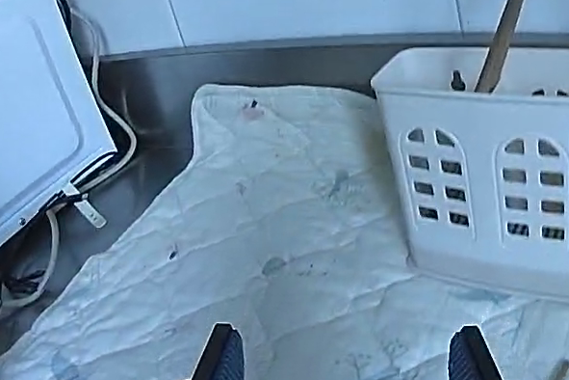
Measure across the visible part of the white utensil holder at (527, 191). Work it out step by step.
True size ≈ 15.4 cm
Edge pixels: (530, 292), (542, 48)
Size in pixels = √((542 − 530)² + (292 − 48)²) = 244 px
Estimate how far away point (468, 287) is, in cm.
38.7
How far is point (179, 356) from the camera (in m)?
0.391
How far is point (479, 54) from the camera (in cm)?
36.1
